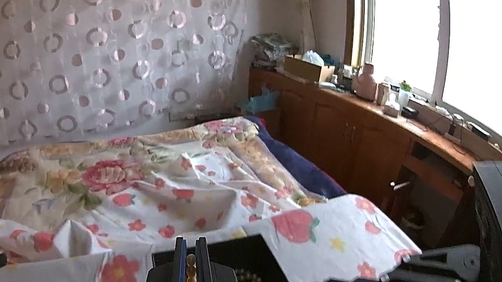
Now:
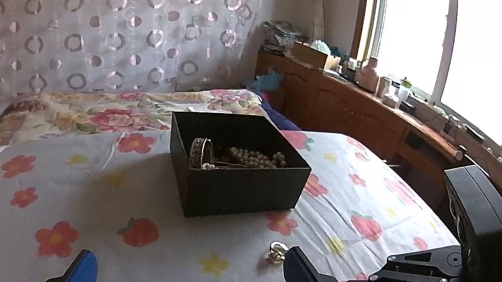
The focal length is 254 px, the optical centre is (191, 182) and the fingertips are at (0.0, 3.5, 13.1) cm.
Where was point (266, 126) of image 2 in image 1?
[261, 251]
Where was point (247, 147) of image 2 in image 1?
[243, 266]
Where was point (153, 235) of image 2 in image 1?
out of view
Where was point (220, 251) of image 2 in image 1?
out of view
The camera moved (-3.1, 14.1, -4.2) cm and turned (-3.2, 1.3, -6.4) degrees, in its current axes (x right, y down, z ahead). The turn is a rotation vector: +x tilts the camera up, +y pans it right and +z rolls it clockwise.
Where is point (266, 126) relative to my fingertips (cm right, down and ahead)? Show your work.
Same point in image 1: (261, 251)
Lens distortion: small
Without the rotation = (261, 251) rotated by (3.2, -1.3, 6.4) degrees = (247, 243)
Disparity in y = 243 - 126 = 117 px
Pixels from centre = 243 - 182 = 61 px
Depth = (focal length · move down - pixels from centre · move ahead) / disparity = (254 · 14.1 - 61 · (-4.2)) / 117 = (3581.4 - (-256.2)) / 117 = 3837.6 / 117 = 32.8 cm
Right of the camera ≈ 10.2 cm
Down from the camera ≈ -7.5 cm
From the fingertips = (right, down, depth) - fingertips = (10.2, -7.5, 32.8) - (0.0, 3.5, 13.1) = (10.2, -11.0, 19.7) cm
Between the fingers? no
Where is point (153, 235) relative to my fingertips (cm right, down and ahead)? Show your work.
Same point in image 1: out of view, so can't triangulate
Depth ≈ 22.3 cm
Right of the camera ≈ -3.4 cm
Down from the camera ≈ 4.8 cm
From the fingertips = (right, down, depth) - fingertips = (-3.4, 4.8, 22.3) - (0.0, 3.5, 13.1) = (-3.4, 1.3, 9.2) cm
Between the fingers? no
